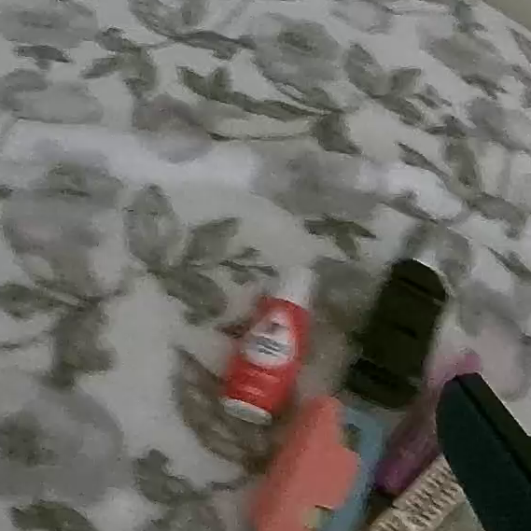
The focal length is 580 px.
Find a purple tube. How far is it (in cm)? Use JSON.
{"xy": [411, 448], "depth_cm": 22.3}
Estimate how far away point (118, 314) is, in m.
0.256
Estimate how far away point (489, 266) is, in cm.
28.0
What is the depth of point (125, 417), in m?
0.231
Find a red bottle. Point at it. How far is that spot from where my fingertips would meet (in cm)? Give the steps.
Where the fingertips would meet: pixel (208, 368), depth ~ 13.1 cm
Red bottle: pixel (271, 351), depth ~ 23.5 cm
Ahead = object depth - fingertip depth = 23.5 - 13.1 = 10.4 cm
Right of the fingertips ~ 2.6 cm
Down from the fingertips ~ 2.0 cm
Total distance = sqrt(ahead**2 + right**2 + down**2) = sqrt(10.4**2 + 2.6**2 + 2.0**2) = 10.9 cm
